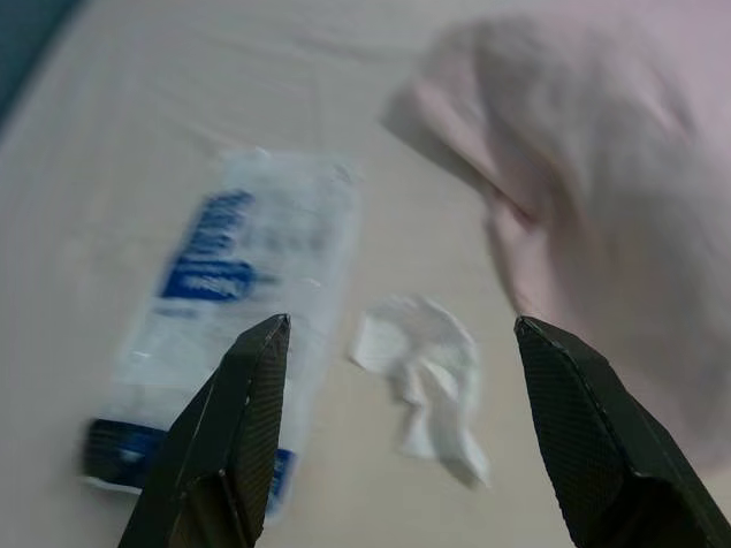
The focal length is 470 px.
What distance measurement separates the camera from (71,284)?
43.8 centimetres

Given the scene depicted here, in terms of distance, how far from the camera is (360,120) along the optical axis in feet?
1.719

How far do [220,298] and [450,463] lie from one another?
225 mm

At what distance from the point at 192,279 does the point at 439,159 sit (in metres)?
0.262

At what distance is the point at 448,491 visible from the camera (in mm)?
318

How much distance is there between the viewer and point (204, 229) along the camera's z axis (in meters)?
0.447

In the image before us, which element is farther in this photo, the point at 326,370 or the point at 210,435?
the point at 326,370

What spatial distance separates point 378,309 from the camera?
0.384 meters

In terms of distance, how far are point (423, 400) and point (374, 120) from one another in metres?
0.320

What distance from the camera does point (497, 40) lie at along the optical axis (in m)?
0.406

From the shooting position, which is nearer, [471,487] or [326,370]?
[471,487]

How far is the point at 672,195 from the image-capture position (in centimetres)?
28.8

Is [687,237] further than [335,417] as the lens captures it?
No

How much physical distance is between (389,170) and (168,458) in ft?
1.399

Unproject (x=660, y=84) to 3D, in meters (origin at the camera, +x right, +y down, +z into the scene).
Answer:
(0.198, -0.127, 0.314)

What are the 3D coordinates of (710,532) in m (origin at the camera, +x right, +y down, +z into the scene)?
(0.044, 0.033, 0.061)

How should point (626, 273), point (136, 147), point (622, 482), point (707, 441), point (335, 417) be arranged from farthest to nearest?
point (136, 147) > point (335, 417) > point (626, 273) > point (707, 441) > point (622, 482)

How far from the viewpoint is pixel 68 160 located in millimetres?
530

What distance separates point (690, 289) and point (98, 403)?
0.421 meters

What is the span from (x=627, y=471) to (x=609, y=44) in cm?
37.0

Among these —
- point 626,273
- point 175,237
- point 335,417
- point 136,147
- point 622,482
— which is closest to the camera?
point 622,482

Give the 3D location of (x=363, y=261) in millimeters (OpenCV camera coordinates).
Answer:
(-2, -11, 410)

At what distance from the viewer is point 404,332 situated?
372mm
